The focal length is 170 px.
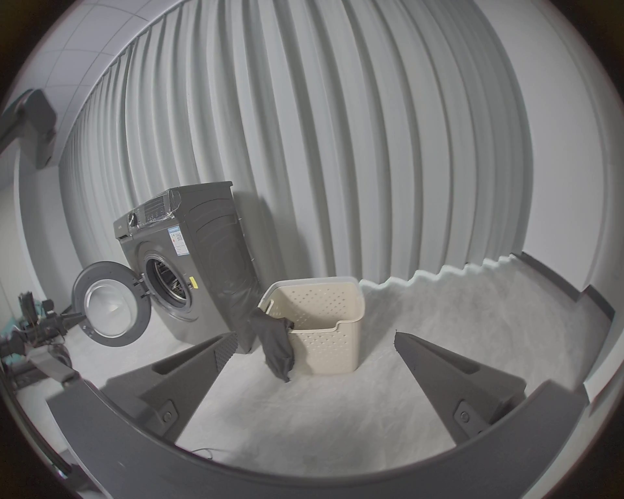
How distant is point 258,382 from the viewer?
0.621m

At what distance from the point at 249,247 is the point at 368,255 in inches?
30.41

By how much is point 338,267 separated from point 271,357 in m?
0.734

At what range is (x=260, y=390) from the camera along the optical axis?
0.585 m

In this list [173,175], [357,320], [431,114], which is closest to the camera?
[357,320]

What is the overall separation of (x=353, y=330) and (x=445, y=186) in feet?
3.187

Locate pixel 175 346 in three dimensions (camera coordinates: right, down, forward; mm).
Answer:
(-908, 640, 820)

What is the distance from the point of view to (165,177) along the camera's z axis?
926 mm

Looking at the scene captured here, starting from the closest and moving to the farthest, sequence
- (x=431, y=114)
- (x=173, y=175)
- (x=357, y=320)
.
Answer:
(x=357, y=320)
(x=431, y=114)
(x=173, y=175)

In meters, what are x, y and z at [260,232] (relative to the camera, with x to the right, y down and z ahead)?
(-0.346, -0.111, 1.084)

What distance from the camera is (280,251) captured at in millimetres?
1068

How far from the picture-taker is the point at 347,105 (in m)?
0.738

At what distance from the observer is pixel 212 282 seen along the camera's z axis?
0.618 m

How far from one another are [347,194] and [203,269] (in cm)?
79.5

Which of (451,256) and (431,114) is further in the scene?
(451,256)

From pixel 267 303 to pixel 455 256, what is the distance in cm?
127.9

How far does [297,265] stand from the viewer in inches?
45.27

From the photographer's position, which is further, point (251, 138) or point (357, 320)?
point (251, 138)

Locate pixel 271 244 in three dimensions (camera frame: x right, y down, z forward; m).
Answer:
(-0.272, -0.034, 1.109)

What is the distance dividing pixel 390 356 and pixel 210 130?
161.0 cm

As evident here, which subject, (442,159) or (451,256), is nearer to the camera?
(442,159)

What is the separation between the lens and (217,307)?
24.66 inches

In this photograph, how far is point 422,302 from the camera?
89.3 centimetres
